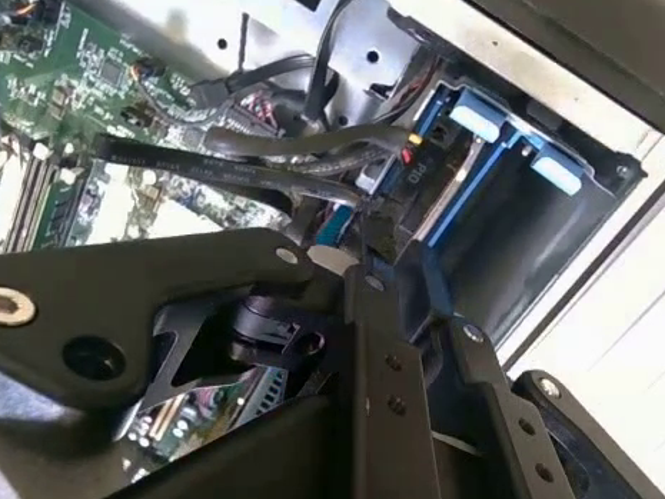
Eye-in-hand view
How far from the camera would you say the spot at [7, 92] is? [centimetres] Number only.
36.2
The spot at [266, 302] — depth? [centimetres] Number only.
10.1
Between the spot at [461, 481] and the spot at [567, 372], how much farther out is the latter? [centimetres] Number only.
29.2
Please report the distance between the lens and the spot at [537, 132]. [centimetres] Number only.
17.9
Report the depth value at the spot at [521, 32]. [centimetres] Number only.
15.4
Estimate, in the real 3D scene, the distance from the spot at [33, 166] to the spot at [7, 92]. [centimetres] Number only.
4.6
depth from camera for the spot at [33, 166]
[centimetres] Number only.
37.0
